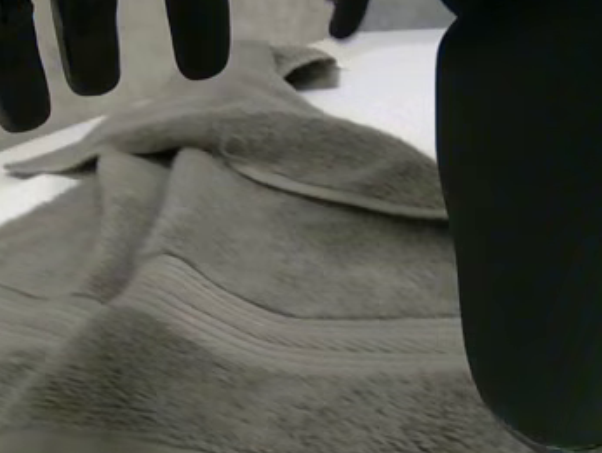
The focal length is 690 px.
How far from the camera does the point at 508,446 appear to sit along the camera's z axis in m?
0.192

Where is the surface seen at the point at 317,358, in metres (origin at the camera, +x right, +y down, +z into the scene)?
(0.006, 0.047, 0.241)

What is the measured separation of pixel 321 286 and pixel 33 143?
52.7cm

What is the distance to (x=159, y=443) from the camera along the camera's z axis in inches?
8.08

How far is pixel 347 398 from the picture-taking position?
0.219 metres

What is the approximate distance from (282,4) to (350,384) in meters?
0.822

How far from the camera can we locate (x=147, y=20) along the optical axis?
0.813m

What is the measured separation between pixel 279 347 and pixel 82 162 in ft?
1.137

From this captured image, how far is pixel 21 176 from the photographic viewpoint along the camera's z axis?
0.576 m

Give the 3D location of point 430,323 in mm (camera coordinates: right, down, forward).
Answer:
(47, 36, 257)

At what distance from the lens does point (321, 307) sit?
27.1 cm

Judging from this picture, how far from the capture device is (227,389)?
0.226 metres

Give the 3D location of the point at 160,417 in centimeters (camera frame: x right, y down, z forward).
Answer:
(-4.5, 6.2, 21.4)

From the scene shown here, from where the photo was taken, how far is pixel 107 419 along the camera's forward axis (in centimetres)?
21.4

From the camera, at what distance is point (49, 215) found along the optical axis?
1.433ft

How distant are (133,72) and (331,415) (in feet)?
2.227

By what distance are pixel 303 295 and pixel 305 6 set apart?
0.790 meters
